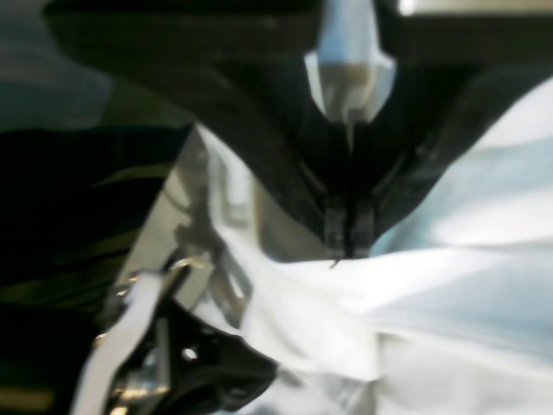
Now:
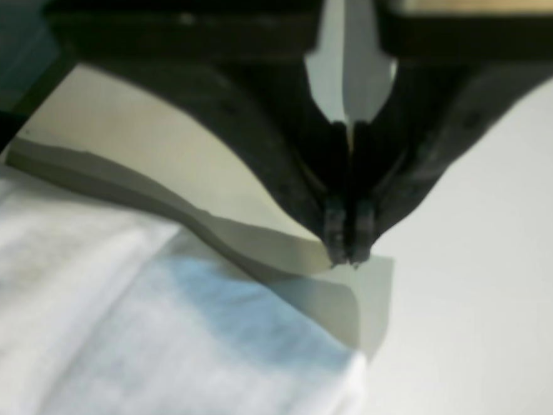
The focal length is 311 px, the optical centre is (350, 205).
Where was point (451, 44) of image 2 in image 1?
on the gripper
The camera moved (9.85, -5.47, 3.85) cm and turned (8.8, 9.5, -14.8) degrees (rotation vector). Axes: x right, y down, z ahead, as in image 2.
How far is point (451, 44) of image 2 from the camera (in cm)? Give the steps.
Match in image 1: it moves with the camera, so can't triangulate
Estimated depth ≈ 4.0 cm
